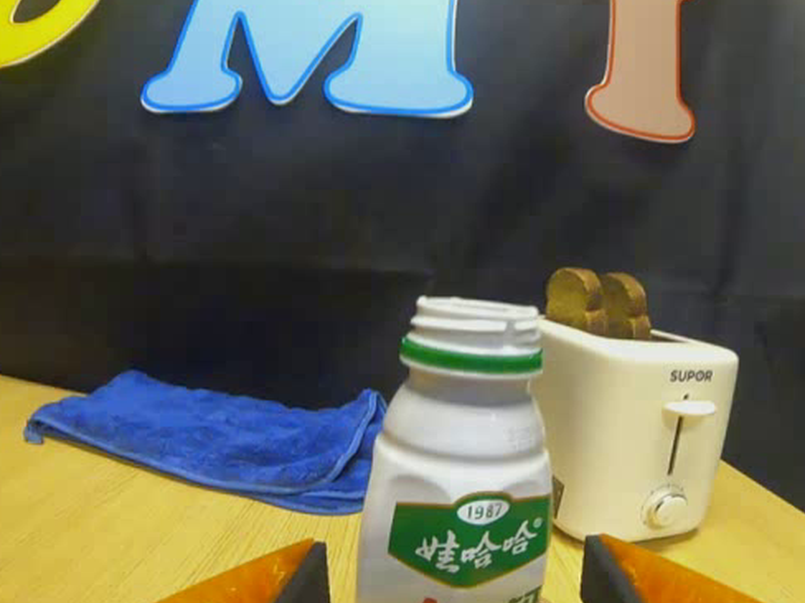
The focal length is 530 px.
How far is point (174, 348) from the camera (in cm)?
48.0
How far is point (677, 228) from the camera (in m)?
0.52
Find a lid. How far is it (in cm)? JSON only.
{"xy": [475, 335], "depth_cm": 11.8}
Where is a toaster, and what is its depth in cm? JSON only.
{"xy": [637, 396], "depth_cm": 29.5}
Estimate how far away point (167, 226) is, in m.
0.45
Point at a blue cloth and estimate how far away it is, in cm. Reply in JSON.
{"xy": [263, 450], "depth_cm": 37.6}
